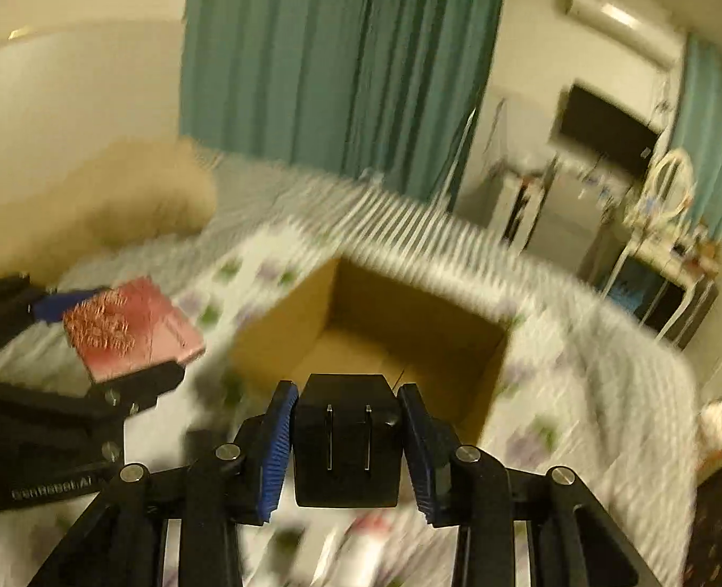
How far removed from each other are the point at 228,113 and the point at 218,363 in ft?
4.11

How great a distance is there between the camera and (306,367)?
0.38m

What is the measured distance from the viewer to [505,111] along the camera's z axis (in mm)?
1830

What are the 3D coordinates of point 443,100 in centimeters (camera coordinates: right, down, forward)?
(59.6, -136.6, 198.8)

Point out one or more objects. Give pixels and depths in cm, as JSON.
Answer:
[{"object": "small white bottle", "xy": [364, 555], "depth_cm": 20.7}, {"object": "black plug adapter", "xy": [346, 448], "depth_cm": 9.8}, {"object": "open cardboard box", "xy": [391, 336], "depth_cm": 42.0}]

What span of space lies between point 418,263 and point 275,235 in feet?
0.83

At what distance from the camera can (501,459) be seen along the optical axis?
0.966ft

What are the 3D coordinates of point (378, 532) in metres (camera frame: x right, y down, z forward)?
(0.018, 0.208, 0.231)

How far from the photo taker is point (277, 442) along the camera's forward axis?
0.09 meters

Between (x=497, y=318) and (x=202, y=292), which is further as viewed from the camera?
(x=202, y=292)

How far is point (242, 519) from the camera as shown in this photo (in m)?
0.06

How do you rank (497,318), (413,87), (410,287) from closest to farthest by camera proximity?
(497,318)
(410,287)
(413,87)

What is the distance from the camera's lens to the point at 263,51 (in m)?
1.14

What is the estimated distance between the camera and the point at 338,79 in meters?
1.86

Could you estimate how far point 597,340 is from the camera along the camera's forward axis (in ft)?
1.33

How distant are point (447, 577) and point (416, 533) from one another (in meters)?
0.08

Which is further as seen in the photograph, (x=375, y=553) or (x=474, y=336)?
(x=474, y=336)

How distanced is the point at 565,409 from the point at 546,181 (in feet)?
5.91
